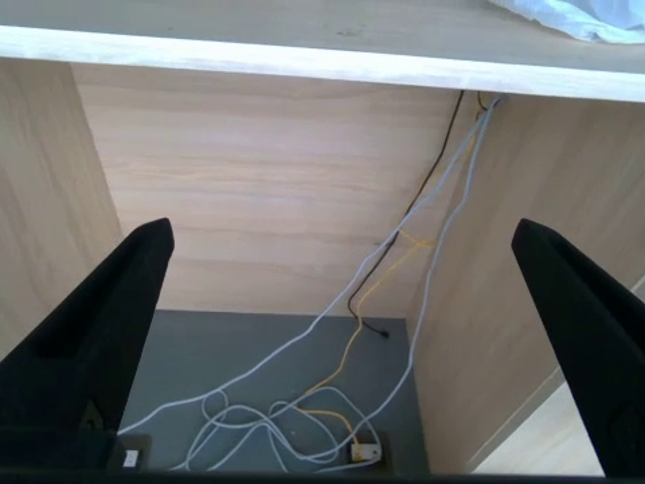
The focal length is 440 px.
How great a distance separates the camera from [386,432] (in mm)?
1048

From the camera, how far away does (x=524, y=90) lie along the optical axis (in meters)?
0.272

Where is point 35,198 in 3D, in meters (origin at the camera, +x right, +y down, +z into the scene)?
(-0.433, -0.066, 0.674)

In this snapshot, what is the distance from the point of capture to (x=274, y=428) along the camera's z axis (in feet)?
3.396

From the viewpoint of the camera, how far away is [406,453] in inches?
40.37

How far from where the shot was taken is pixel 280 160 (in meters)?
0.888

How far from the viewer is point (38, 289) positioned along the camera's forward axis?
2.270 ft

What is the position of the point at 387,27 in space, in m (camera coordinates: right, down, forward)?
(0.042, -0.137, 0.290)

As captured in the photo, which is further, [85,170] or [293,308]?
[293,308]

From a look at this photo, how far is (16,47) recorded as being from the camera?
0.836 feet

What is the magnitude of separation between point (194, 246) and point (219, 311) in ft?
0.808

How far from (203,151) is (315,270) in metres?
0.405

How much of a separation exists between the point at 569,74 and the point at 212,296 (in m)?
1.032

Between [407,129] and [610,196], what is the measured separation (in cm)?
40.2

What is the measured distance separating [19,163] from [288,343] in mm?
741

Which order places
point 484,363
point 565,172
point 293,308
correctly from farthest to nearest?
point 293,308, point 484,363, point 565,172

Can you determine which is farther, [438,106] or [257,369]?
[257,369]

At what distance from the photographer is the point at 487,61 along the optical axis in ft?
0.868

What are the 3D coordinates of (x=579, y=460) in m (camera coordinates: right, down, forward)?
(0.435, 0.369, 0.755)

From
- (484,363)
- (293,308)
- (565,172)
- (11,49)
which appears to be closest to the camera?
(11,49)

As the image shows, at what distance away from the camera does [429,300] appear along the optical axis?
1.060 m

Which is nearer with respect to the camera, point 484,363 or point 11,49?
point 11,49

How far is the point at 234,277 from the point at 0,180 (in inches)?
23.42
